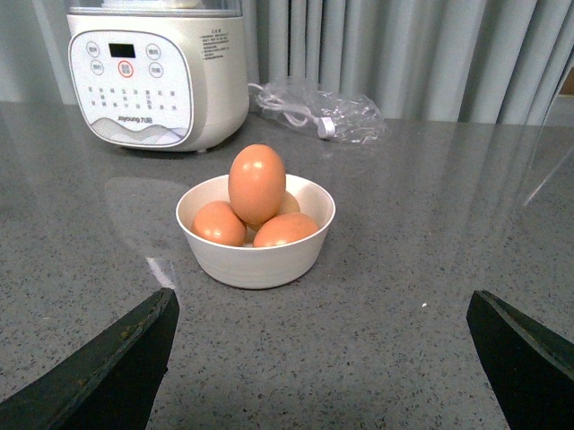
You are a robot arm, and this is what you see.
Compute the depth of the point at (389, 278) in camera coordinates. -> 27.3 centimetres
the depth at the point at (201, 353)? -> 21.0 centimetres
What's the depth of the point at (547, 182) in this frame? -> 43.7 centimetres
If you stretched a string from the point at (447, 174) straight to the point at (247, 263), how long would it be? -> 33.1 centimetres
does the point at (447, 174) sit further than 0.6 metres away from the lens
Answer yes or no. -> no
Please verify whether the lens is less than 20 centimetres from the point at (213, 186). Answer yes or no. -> no
